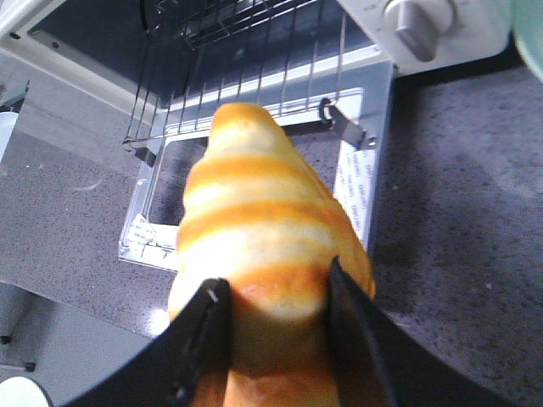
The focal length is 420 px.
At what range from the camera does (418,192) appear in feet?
0.898

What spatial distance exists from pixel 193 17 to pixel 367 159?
0.300 m

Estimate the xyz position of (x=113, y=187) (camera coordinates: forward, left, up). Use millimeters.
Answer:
(550, 204, 8)

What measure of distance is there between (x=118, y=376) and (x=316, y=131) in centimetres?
30.3

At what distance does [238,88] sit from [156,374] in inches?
13.30

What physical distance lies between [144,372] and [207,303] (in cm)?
2.3

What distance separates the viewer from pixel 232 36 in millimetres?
430

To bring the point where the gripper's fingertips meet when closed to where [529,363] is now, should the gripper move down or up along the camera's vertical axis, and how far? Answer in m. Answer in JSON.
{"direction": "down", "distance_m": 0.051}

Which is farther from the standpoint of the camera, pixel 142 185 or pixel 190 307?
pixel 142 185

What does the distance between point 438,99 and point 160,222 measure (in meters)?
0.269

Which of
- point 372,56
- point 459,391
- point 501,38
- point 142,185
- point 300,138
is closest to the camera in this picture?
point 459,391

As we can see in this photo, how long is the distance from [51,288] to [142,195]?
0.249 m

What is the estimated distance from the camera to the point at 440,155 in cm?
27.3

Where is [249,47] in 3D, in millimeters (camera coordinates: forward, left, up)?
(405, 19, 141)

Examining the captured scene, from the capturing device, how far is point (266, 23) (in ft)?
1.320

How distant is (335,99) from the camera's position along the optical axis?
293 millimetres

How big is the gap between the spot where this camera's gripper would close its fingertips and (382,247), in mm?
176

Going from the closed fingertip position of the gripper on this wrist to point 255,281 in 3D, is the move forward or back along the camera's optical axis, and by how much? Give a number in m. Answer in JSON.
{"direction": "back", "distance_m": 0.020}

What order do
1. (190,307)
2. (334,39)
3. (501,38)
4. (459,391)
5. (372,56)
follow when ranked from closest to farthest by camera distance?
(459,391), (190,307), (501,38), (372,56), (334,39)

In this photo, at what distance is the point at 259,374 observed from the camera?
0.307ft

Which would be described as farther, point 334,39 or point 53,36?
point 53,36

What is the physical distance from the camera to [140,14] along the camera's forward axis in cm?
43.2

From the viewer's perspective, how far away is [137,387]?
62mm

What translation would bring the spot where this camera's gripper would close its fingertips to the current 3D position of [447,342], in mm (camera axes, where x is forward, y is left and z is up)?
(116, -96, -50)

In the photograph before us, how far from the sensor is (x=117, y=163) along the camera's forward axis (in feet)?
1.859

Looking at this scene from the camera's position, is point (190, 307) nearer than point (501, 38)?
Yes

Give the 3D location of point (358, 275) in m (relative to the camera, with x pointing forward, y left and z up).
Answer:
(0.120, -0.026, -0.023)
